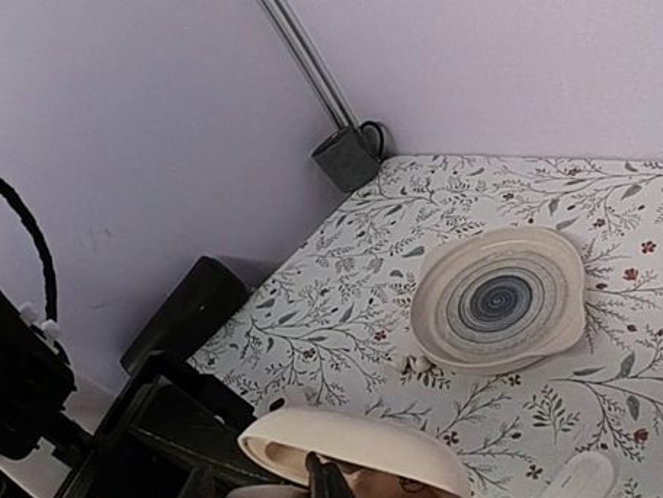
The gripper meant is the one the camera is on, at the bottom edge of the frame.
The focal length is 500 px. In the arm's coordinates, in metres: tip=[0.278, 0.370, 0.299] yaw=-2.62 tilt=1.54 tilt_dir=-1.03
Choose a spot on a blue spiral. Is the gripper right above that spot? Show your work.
Blue spiral: pixel (500, 302)
Where the gripper would land: below the picture
Error right in the picture ≈ 0.105 m
Error up in the picture ≈ 0.305 m
Picture right, in the arm's axes = (cos(yaw), sin(yaw)) = (cos(-2.62), sin(-2.62)) = (-0.867, -0.498)
Picture up, in the arm's axes = (-sin(yaw), cos(yaw)) = (0.498, -0.867)
Move = error right × picture right + error up × picture up = 0.105 × (-0.867, -0.498) + 0.305 × (0.498, -0.867) = (0.061, -0.317) m
New position = tip + move = (0.278, 0.370) + (0.061, -0.317) = (0.339, 0.053) m
Distance to move = √(0.061² + (-0.317)²) = 0.323 m
Lined up (within 0.02 m)? 0.323 ≥ 0.02, so no
